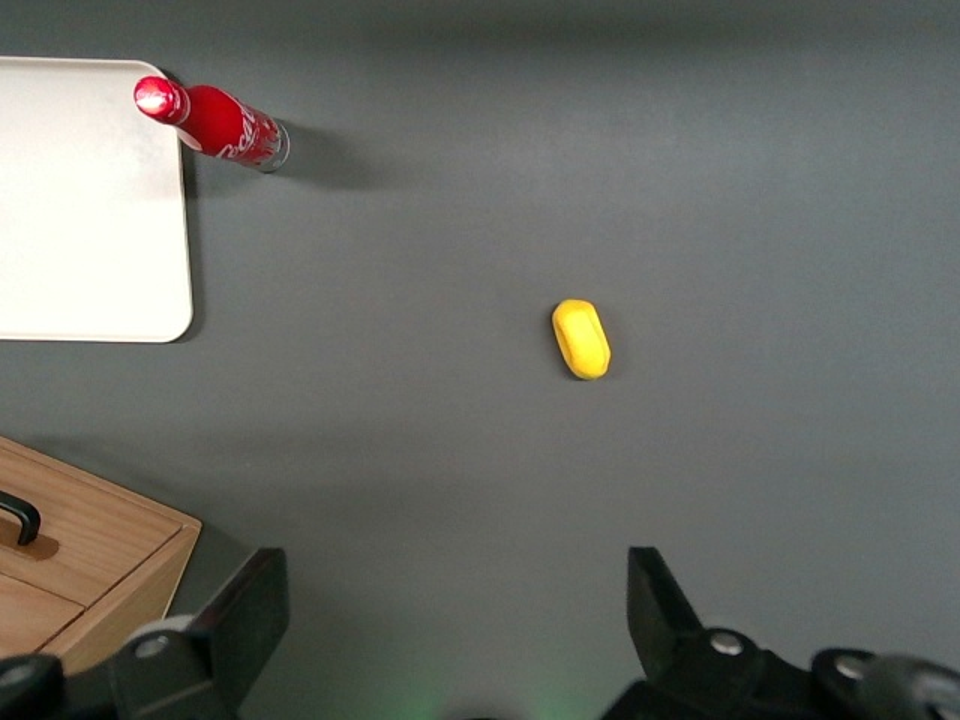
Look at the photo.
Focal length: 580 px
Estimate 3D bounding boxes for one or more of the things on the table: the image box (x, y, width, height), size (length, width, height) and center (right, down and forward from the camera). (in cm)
- red bottle: [134, 76, 156, 96]; [4.6, 4.6, 18.4]; [-20.2, -18.5, 46.9] cm
- yellow object: [552, 298, 58, 82]; [7.7, 4.3, 4.7]; [9.8, -2.2, 57.0] cm

